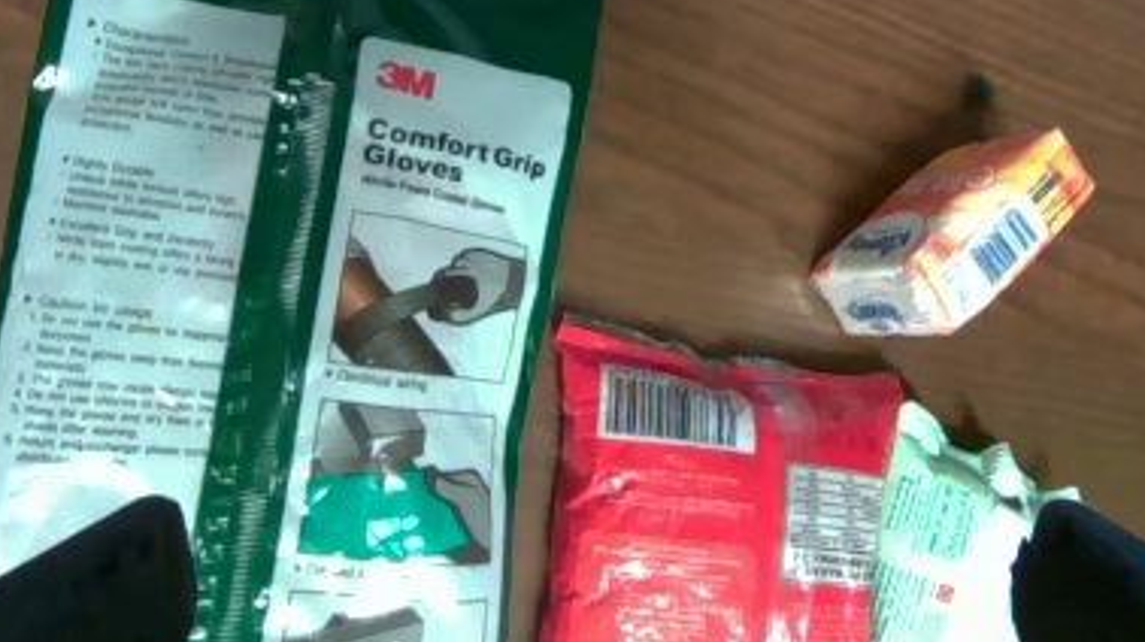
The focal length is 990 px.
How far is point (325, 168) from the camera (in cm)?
25.2
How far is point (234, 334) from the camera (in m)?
0.242
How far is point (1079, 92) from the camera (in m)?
0.370
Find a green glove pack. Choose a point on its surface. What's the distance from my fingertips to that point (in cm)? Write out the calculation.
Where the fingertips would meet: pixel (587, 557), depth ≈ 9.5 cm
Green glove pack: pixel (310, 83), depth ≈ 25.3 cm
Ahead = object depth − fingertip depth = 25.3 − 9.5 = 15.8 cm
Right of the fingertips ≈ -7.3 cm
Down from the fingertips ≈ -6.6 cm
Total distance = √(ahead² + right² + down²) = √(15.8² + (-7.3)² + (-6.6)²) = 18.6 cm
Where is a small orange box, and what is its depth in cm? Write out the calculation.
Pixel: (970, 219)
Opposite edges: (849, 330), (1062, 137)
Span in the image = √((1062 − 849)² + (330 − 137)²) = 287 px
True span ≈ 8.6 cm
Distance from the camera = focal length × true span / span in the image = 990 × 8.6 / 287 = 29.7 cm
